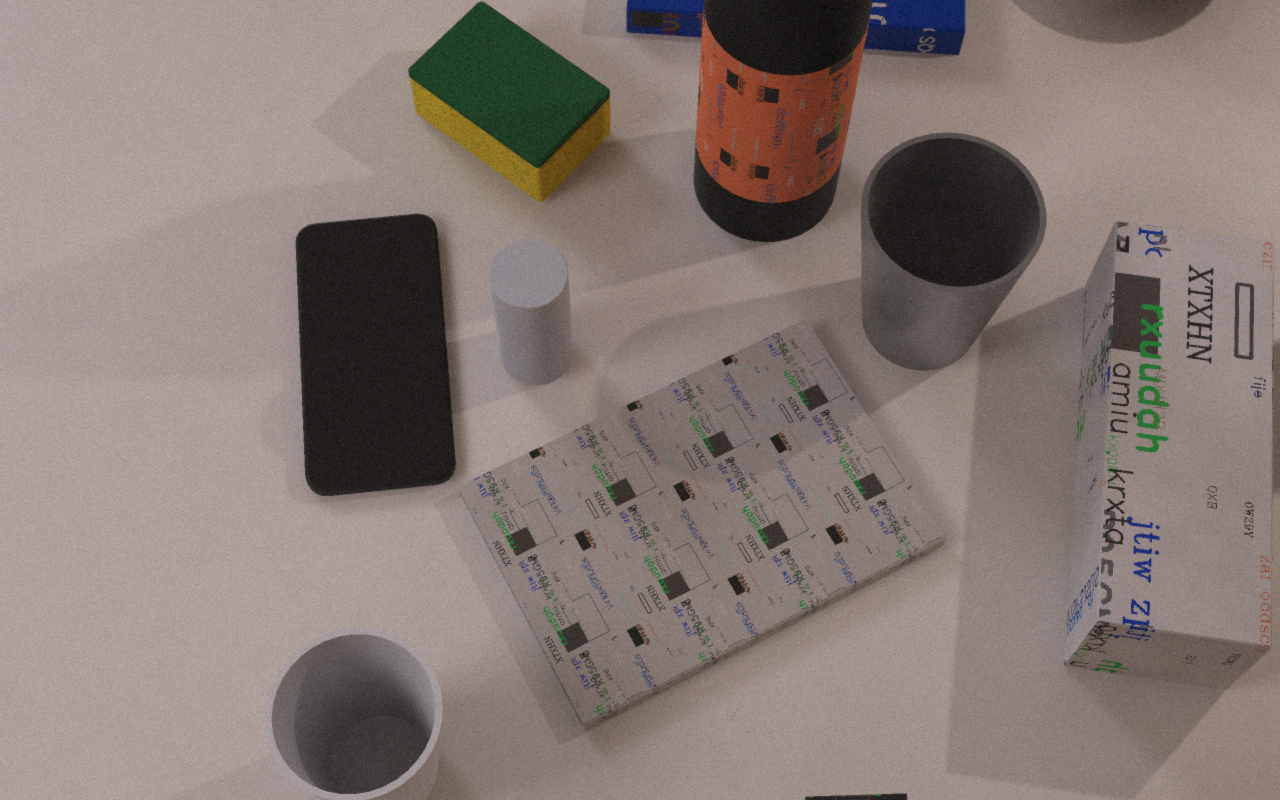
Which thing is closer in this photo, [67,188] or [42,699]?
[42,699]

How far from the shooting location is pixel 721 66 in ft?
2.738

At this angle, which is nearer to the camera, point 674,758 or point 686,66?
point 674,758

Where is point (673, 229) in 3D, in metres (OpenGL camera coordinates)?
(0.018, 0.089, -0.956)

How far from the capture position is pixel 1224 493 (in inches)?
32.36

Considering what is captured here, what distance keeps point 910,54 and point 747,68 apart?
0.698ft

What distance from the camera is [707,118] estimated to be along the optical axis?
2.905 ft

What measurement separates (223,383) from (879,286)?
13.02 inches

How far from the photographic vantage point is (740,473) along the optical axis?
88.7 centimetres

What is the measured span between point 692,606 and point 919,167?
0.235m

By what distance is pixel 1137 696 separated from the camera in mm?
852

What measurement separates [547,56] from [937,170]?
8.57 inches

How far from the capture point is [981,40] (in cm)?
100.7

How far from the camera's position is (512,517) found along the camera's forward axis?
2.878 ft

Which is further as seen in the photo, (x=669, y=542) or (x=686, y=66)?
(x=686, y=66)

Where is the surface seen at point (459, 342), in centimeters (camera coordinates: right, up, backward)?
(-9.2, 2.9, -92.7)

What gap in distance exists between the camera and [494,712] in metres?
0.847
